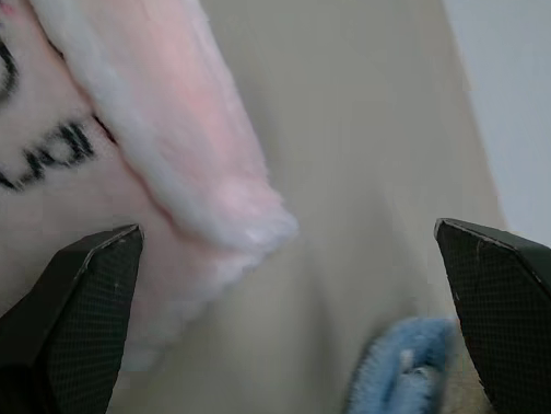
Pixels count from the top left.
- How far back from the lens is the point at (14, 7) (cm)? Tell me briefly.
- I'd estimate 8.2 centimeters.
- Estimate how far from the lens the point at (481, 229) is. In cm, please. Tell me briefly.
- Maybe 9.0 centimeters.
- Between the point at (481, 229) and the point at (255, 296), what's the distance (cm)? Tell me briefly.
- Best guess: 6.6 centimeters.
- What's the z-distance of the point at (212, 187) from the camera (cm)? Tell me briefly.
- Depth: 11.2 centimeters.
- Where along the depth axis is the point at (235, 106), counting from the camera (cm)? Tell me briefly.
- Somewhere near 12.7 centimeters.
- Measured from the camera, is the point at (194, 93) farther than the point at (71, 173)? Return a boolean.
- True
